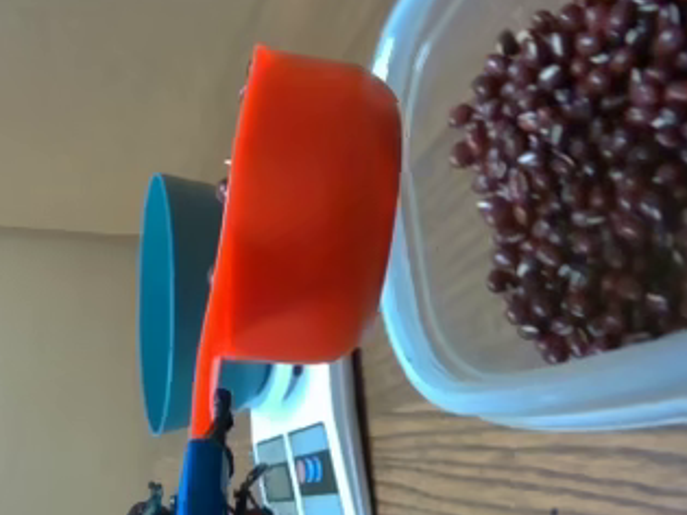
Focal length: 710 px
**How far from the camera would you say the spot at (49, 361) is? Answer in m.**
Depth: 1.149 metres.

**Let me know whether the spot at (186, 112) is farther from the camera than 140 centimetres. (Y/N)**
N

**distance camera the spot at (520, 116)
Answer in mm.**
205 millimetres from the camera.

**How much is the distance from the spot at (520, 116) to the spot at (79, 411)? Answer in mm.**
Roughly 1114 millimetres in a straight line.

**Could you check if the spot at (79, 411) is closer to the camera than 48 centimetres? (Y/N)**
N

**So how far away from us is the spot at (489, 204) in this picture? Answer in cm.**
It's 21.1 centimetres away.

